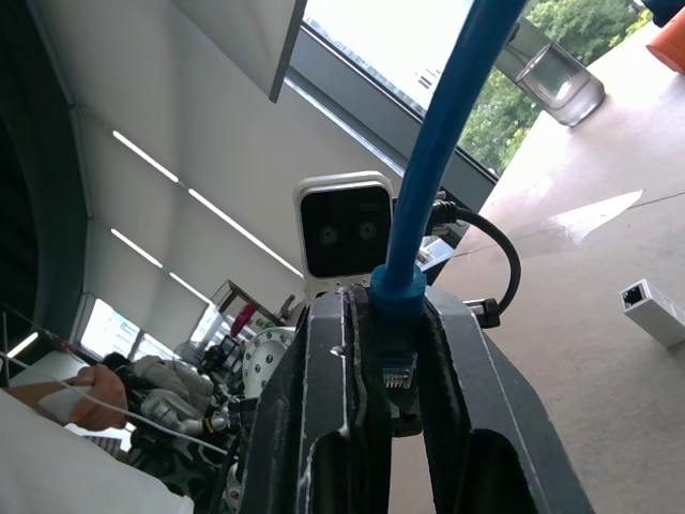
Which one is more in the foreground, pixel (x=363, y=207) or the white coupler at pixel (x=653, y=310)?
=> pixel (x=363, y=207)
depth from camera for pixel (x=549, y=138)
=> 0.659 meters
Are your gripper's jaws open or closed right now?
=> Closed around a cable
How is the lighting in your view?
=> Bright daylight comes through the windows, washing out part of the view outside, while the left side of the room is darker.
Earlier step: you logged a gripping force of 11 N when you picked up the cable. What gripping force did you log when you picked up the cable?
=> You logged a gripping force of 11 N.
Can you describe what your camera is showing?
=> Dark gripper jaws hold a blue cable by its plug above a pale tabletop with a small white box-shaped connector and a clear glass, with windows, ceiling lights and robotic equipment in the background.
